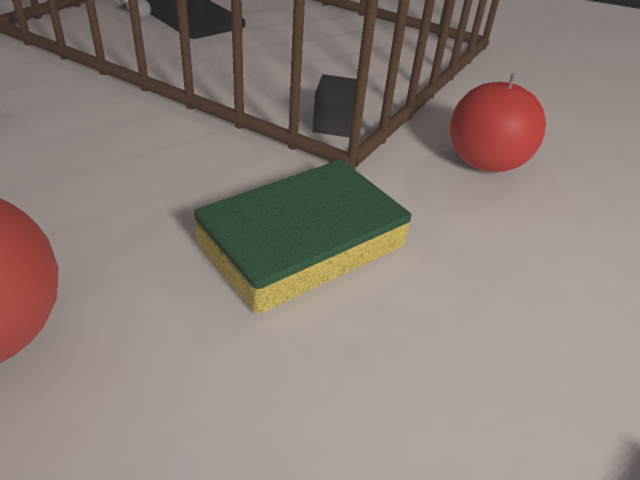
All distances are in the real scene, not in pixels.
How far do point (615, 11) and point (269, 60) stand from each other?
499 millimetres

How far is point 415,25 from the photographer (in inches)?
24.10

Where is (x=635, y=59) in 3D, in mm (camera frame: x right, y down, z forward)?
(344, -197, 600)

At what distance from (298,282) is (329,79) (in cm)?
20.4

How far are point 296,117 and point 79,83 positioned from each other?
205 mm

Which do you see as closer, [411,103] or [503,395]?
[503,395]

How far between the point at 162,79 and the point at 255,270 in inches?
11.02

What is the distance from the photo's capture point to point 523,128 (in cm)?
36.4

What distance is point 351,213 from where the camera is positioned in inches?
12.36

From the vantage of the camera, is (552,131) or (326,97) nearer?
(326,97)

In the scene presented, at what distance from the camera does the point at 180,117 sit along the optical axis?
43.3 cm

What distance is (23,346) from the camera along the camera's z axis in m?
0.239

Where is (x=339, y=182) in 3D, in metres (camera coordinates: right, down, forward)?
(0.012, -0.035, 0.337)

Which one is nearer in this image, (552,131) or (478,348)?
(478,348)

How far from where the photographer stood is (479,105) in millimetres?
370

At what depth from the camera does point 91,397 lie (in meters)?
0.241

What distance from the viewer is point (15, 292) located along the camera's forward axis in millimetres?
219

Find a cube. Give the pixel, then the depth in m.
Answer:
(334, 105), 0.412 m
